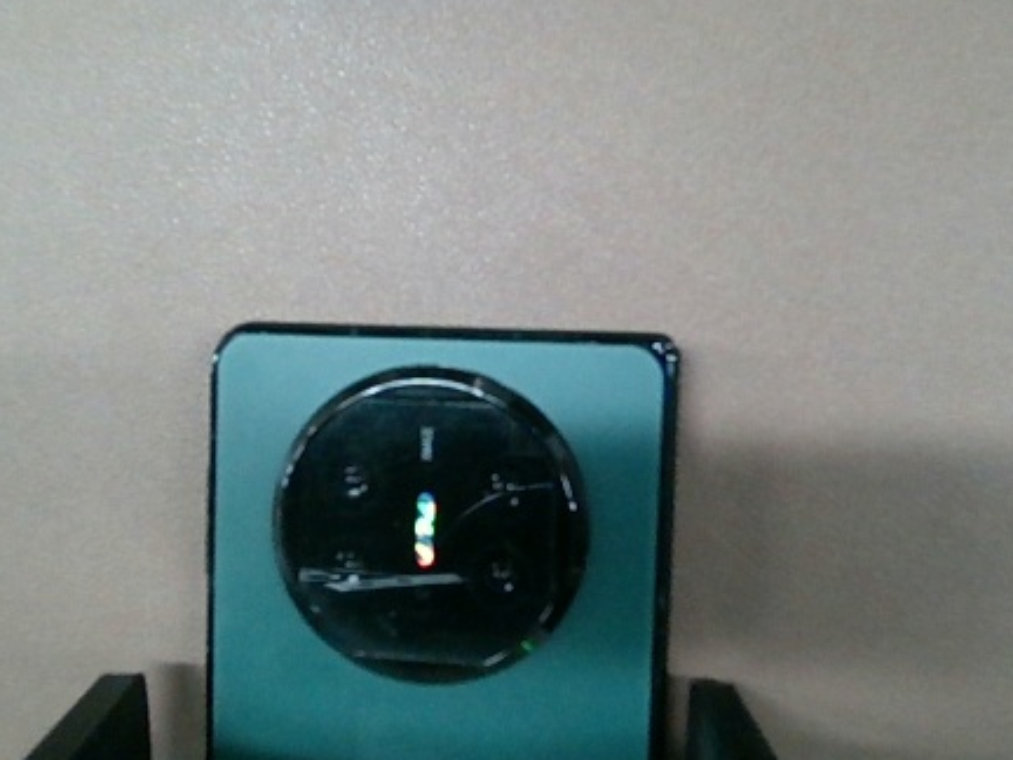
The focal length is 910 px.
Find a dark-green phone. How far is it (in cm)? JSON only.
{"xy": [432, 744], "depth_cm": 14.1}
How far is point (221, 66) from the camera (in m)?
0.150
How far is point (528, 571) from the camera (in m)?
0.133
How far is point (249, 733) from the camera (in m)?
0.144
